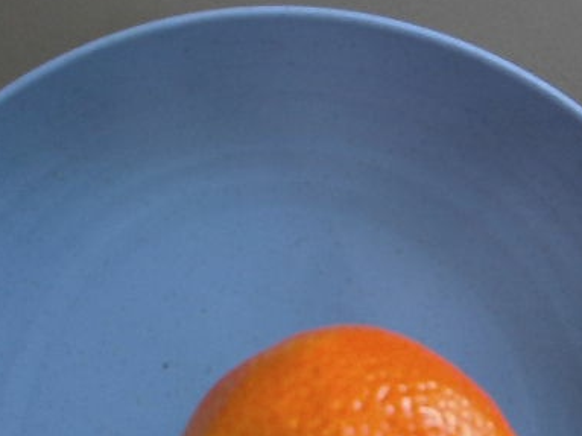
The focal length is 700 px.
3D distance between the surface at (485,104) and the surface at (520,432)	3 in
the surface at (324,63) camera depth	7 in
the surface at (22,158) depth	7 in
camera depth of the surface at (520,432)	7 in
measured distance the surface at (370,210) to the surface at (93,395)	3 in
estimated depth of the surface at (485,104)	7 in
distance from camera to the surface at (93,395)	7 in
